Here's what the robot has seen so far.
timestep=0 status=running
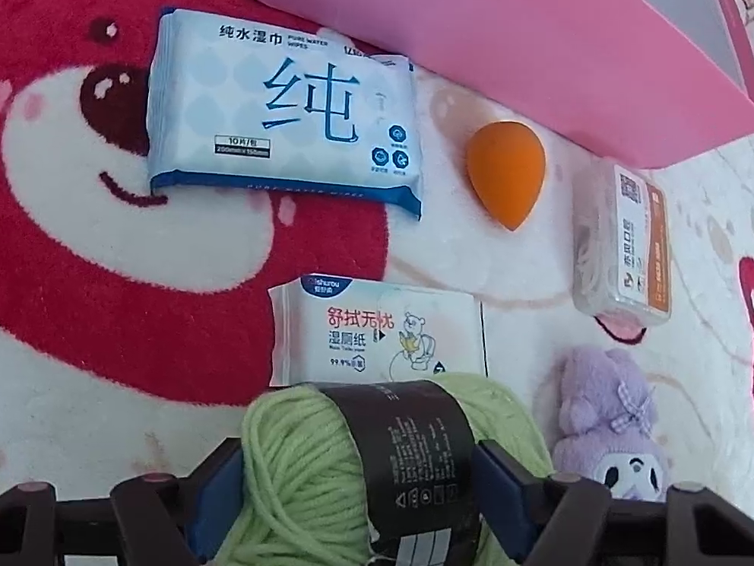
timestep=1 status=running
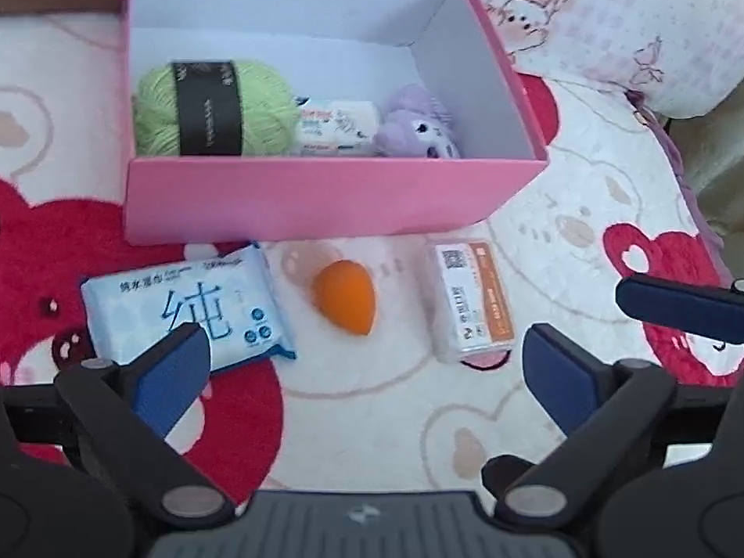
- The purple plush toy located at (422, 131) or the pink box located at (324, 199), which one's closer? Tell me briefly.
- Should be the pink box.
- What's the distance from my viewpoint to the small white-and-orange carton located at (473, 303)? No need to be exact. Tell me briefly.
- Roughly 16 in.
